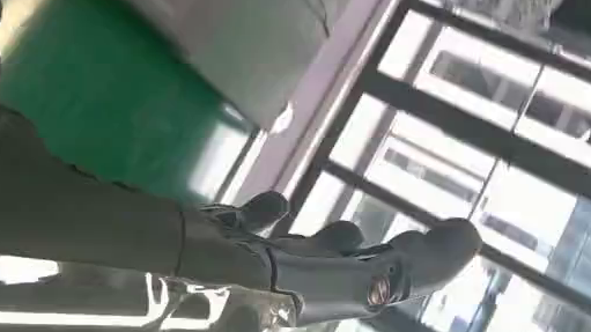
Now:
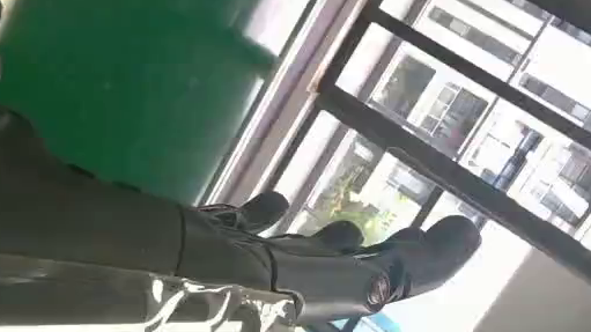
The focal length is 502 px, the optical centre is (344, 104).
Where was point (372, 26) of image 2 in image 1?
[324, 174]
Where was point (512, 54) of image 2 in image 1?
[469, 193]
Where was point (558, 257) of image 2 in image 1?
out of view
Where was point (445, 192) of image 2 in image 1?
out of view
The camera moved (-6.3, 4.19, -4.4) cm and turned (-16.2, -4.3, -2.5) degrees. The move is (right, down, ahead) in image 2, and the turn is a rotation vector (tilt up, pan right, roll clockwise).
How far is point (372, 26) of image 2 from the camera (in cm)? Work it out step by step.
In image 1: (324, 174)
Lens distortion: small
With the camera's turn undone = (324, 174) rotated by (16.2, 4.3, 2.5) degrees = (362, 31)
Disparity in x = 362 - 372 = -10 px
Pixels from centre = 362 - 344 = 18 px
Depth = (focal length * move right - pixels from centre * move ahead) / disparity = (502 * (-6.3) - 18 * (-4.4)) / (-10) = (-3162.6 - (-79.2)) / (-10) = -3083.4 / (-10) = 308.3 cm
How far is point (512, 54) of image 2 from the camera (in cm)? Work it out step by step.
In image 1: (469, 193)
Lens distortion: small
With the camera's turn undone = (469, 193) rotated by (16.2, 4.3, 2.5) degrees = (507, 57)
Disparity in x = 507 - 512 = -5 px, too small to triangulate
Depth by eye ≈ 287.1 cm
